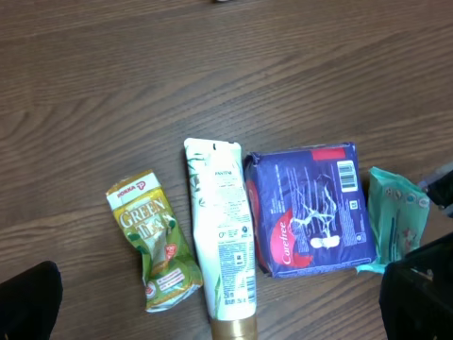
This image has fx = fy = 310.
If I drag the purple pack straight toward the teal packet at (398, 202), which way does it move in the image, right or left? Right
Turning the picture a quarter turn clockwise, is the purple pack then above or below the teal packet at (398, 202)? Above
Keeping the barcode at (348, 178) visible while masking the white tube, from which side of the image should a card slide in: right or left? Left
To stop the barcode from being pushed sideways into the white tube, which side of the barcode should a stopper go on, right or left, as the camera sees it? Left
